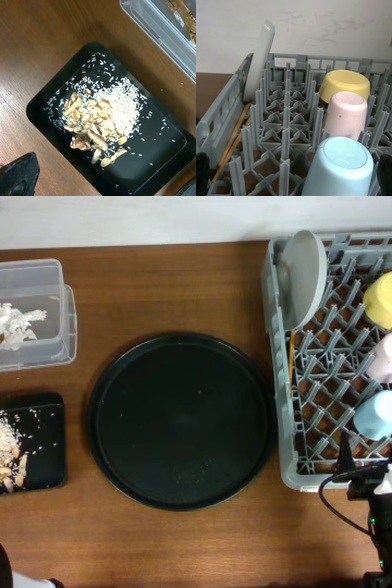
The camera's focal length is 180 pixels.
- range to the brown-gold wrapper at (190, 24) (centimeters): 28
- how much farther the point at (63, 181) is than the point at (141, 85) (centimeters): 6
- Distance (the point at (8, 23), the point at (65, 113)) (centimeters): 22
- estimated 3D distance, the point at (95, 101) to the brown-gold wrapper at (190, 24) (centimeters): 22
- measured depth of the point at (65, 113) (centimeters): 36
- the point at (8, 23) distance to camera (centimeters): 39
- measured distance the point at (68, 105) to the point at (141, 85) (centimeters): 15
